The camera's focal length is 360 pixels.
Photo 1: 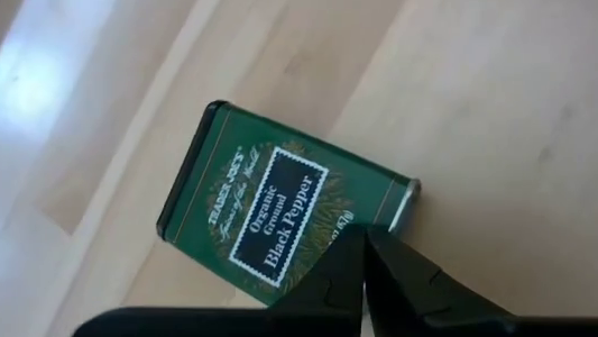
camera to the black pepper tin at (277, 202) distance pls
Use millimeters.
120
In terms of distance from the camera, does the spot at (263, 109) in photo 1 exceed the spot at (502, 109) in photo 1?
Yes
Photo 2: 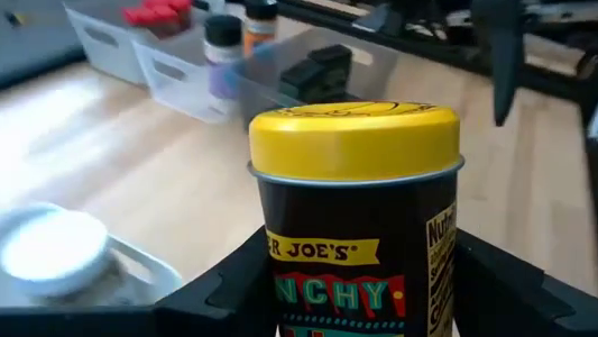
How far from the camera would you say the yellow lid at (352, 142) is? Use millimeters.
66
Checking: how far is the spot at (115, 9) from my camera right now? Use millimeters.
575
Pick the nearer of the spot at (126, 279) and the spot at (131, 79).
spot at (126, 279)
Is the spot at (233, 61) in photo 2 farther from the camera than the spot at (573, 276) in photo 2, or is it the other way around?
spot at (233, 61) in photo 2
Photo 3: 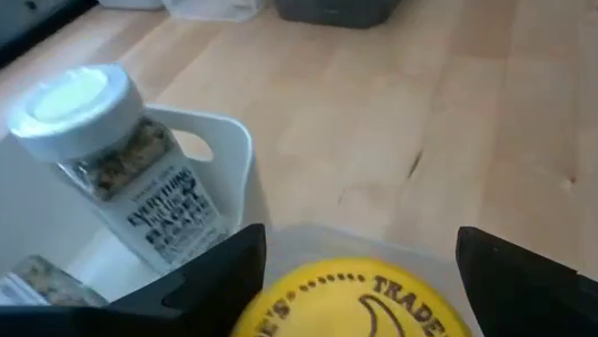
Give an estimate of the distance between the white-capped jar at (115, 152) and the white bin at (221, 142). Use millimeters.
46
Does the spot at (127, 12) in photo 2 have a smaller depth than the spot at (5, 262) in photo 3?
No
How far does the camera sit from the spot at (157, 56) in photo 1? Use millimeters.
187
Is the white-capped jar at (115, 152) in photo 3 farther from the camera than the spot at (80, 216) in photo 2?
No
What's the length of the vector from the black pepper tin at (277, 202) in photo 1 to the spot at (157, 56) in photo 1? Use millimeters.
114
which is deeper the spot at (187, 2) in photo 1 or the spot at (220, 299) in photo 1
spot at (187, 2) in photo 1
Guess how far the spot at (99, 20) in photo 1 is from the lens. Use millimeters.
203
